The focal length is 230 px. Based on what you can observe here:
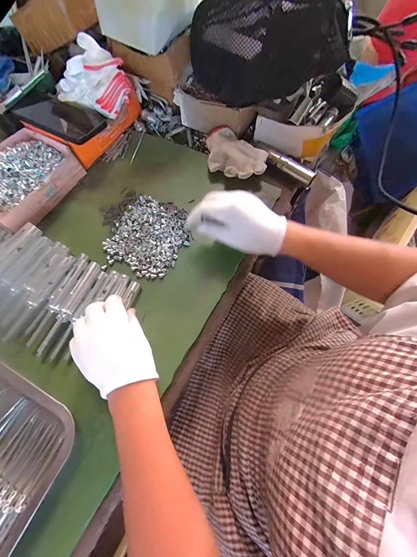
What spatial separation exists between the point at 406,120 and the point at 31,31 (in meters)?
1.218

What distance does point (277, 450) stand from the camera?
0.248m

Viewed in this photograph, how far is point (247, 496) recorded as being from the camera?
0.327 meters

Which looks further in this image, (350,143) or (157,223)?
(350,143)

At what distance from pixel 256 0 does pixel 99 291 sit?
48.9 centimetres

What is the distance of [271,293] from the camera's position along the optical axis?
0.489 meters

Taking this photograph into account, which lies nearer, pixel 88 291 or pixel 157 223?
pixel 88 291

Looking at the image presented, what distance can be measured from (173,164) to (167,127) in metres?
0.109

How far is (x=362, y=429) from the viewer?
0.600 feet

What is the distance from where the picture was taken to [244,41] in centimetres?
38.4

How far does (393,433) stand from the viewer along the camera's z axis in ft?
0.558

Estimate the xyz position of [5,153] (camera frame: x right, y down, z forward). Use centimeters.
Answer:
(-36.5, -22.3, 40.2)

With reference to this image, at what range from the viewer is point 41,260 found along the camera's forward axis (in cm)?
34.4

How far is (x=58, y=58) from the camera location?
0.514 meters

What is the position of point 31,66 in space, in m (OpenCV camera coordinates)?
(-0.351, -0.417, 0.448)

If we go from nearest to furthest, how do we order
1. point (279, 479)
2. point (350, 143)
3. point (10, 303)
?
point (279, 479) < point (10, 303) < point (350, 143)

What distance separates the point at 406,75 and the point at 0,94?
3.480ft

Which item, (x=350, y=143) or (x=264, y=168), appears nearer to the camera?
(x=264, y=168)

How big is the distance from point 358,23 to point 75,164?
0.507 meters

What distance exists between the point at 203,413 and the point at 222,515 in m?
0.143

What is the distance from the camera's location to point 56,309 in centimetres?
33.0

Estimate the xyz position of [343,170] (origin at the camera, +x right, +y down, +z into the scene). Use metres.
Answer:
(0.494, -0.395, 0.862)

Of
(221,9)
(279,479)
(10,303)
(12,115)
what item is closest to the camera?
(279,479)
